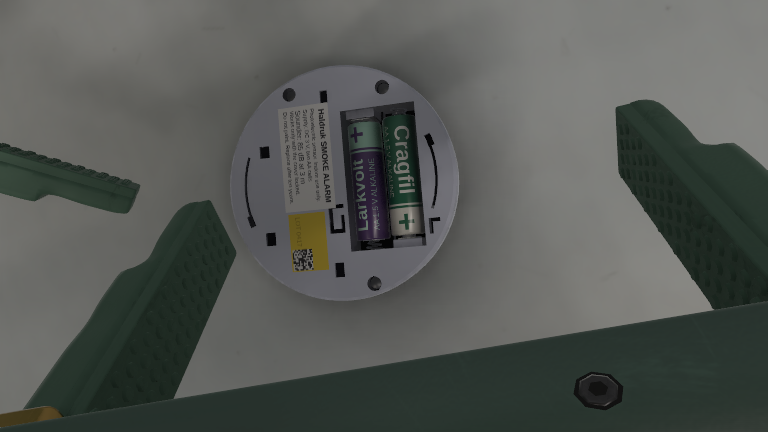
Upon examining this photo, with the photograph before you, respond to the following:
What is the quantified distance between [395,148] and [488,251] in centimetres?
6.9

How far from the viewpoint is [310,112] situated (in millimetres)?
229

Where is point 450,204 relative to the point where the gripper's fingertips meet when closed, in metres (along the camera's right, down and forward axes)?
(0.019, 0.004, 0.063)

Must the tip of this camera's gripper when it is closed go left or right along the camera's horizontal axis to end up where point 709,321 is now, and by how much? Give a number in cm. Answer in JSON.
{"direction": "right", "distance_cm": 2.9}

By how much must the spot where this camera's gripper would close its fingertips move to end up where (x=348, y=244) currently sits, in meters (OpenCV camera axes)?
(-0.021, 0.020, 0.071)

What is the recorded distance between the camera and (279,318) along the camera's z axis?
0.28 m

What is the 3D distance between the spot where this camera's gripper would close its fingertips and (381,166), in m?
0.08

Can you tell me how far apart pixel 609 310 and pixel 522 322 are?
3.8 cm

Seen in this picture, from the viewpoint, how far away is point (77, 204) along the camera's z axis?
30.3 centimetres

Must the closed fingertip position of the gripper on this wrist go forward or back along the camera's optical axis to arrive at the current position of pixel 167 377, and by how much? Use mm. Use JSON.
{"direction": "back", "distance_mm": 32}

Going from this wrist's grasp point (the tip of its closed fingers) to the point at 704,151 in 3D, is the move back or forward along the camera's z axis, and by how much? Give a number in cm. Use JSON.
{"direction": "back", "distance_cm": 4.3}

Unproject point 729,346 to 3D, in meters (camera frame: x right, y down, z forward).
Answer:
(0.036, 0.014, 0.057)

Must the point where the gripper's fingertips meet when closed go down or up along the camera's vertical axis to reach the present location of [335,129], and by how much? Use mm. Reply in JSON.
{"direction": "up", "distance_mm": 27}

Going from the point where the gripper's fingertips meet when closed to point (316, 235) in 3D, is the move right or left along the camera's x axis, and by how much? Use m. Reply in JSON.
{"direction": "left", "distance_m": 0.035}

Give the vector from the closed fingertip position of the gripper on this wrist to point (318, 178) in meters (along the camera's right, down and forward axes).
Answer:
(-0.034, -0.007, 0.075)

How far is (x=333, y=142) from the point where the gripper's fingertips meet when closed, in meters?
0.08

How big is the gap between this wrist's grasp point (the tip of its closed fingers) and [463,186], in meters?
0.11

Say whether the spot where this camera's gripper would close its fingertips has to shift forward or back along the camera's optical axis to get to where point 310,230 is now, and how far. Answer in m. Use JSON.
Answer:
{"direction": "forward", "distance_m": 0.075}

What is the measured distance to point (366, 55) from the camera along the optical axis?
0.883 feet

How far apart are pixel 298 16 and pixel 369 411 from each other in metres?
0.25
